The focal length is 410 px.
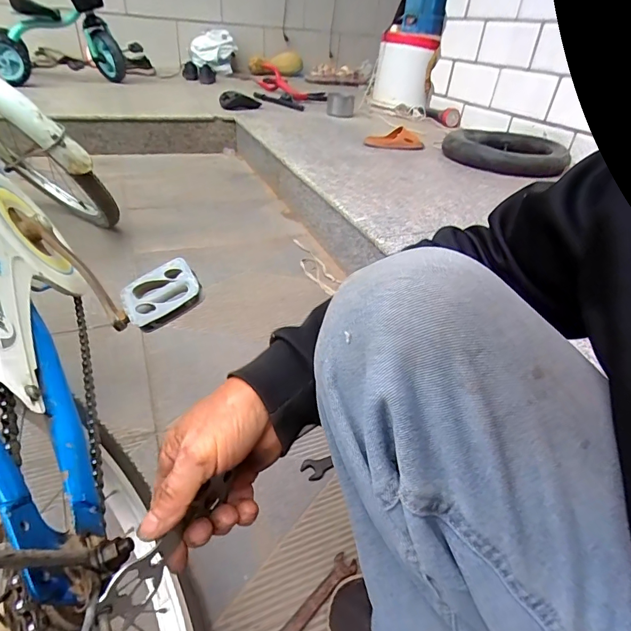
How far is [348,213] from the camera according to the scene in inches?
38.36

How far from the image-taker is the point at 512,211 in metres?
0.335

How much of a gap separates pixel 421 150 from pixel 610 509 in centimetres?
158.7

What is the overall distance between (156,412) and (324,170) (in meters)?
0.895

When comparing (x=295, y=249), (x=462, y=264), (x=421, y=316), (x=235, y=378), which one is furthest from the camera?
(x=295, y=249)

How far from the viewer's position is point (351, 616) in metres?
0.431

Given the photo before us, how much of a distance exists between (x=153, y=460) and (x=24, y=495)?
390 millimetres

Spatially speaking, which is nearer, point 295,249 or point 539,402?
point 539,402

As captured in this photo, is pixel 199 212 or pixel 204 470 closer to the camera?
pixel 204 470

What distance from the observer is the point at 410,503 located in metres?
0.194

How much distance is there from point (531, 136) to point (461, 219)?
0.908 metres

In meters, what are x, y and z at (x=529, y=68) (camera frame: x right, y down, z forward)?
(0.851, -0.983, 1.628)

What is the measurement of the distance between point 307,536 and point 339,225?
2.387 ft

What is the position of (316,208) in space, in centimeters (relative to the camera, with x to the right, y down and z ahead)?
(0.2, -30.3, 116.2)

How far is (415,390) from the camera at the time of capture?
0.630 feet

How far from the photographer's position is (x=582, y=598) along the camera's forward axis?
20.1 cm

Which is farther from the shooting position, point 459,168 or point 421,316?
point 459,168

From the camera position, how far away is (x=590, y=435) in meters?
0.205

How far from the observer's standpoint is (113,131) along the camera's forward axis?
61.70 inches

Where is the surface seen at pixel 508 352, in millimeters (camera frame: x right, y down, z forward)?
(92, 17, 196)

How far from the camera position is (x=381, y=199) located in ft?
3.520

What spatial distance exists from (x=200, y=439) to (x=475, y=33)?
2.162 metres

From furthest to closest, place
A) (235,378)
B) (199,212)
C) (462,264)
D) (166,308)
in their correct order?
(199,212)
(166,308)
(235,378)
(462,264)
